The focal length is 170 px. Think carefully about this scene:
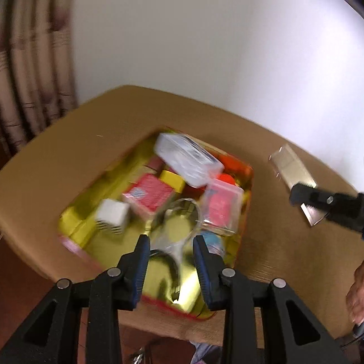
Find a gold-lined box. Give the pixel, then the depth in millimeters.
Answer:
(84,224), 206 millimeters

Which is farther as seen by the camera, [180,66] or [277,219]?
[180,66]

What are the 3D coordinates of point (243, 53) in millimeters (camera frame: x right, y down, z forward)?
(195, -404, 394)

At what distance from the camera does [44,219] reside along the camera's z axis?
0.194m

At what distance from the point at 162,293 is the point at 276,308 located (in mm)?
159

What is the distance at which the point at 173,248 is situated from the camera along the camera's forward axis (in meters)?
0.205

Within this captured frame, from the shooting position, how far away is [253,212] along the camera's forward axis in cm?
27.1

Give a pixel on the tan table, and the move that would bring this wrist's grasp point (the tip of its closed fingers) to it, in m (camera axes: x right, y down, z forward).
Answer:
(62, 157), offset (-0.231, -0.095, 0.149)

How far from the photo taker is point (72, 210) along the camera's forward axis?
0.196 m

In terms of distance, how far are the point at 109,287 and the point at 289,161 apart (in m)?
0.405

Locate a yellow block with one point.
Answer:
(173, 179)

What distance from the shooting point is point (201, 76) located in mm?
503

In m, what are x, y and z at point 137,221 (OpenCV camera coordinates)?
(-0.060, 0.053, 0.221)

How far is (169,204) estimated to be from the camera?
0.226m

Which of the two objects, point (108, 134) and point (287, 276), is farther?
point (108, 134)

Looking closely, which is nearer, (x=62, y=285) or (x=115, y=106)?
(x=62, y=285)

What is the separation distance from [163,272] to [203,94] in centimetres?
56.3

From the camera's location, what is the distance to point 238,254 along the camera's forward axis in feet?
0.713

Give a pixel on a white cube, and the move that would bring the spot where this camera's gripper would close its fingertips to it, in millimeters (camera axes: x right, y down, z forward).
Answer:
(113, 216), offset (-74, -1, 63)

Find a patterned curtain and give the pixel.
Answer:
(25, 84)

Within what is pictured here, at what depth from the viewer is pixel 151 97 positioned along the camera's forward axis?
495mm

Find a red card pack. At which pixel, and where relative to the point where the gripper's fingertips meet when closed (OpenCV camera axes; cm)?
(150, 196), offset (-3.1, -2.5, 7.7)

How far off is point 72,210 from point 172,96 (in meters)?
0.477
